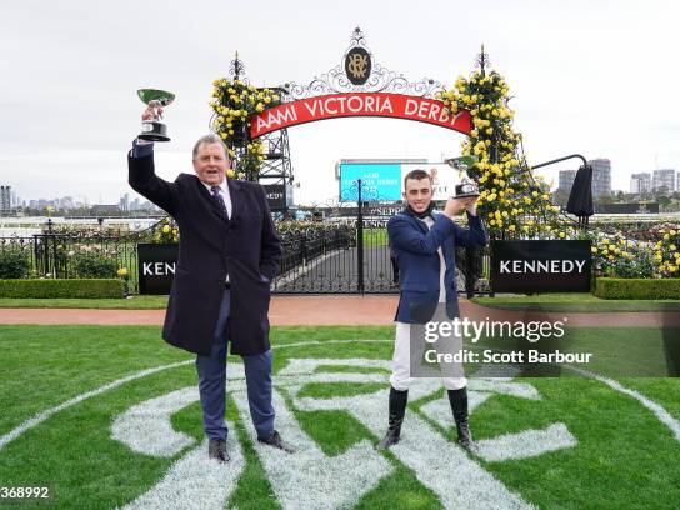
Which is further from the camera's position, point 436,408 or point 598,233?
point 598,233

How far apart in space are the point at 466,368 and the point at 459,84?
6.95 meters

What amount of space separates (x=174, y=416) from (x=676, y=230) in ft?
37.2

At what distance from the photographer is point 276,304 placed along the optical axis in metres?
10.7

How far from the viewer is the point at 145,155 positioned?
325 centimetres

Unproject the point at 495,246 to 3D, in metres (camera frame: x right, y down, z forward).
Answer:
(2.82, -0.15, 10.28)

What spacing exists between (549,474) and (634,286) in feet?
27.5

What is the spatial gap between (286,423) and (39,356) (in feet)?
12.4

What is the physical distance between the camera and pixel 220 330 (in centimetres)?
368

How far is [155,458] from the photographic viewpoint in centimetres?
374

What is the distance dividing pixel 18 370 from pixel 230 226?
383cm

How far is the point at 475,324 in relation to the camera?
15.2 feet

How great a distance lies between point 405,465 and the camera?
3607mm

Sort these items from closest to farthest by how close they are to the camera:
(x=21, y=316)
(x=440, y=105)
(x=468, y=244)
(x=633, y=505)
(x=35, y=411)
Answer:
(x=633, y=505), (x=468, y=244), (x=35, y=411), (x=21, y=316), (x=440, y=105)

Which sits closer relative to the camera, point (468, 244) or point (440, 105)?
point (468, 244)

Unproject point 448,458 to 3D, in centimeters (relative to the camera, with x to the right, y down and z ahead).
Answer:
(71, 133, 371)

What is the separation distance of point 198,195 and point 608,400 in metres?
3.77

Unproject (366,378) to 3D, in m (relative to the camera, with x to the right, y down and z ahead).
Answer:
(0.27, 1.21, 5.59)

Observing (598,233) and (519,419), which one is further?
(598,233)

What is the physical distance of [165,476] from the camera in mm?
3461

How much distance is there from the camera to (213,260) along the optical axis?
3592mm

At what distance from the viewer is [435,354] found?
13.0ft

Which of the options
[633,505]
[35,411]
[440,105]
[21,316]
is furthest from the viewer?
[440,105]
